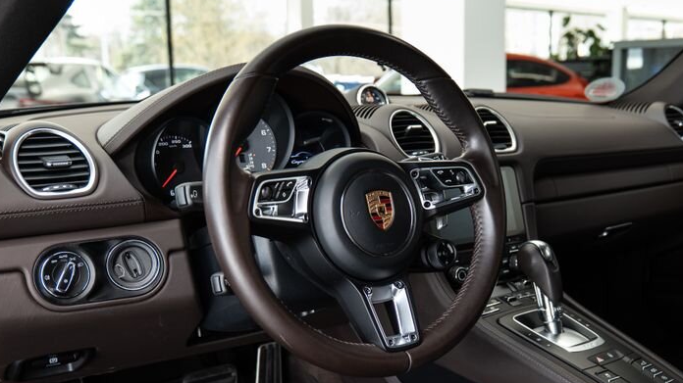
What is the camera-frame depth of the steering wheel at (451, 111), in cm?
69.8
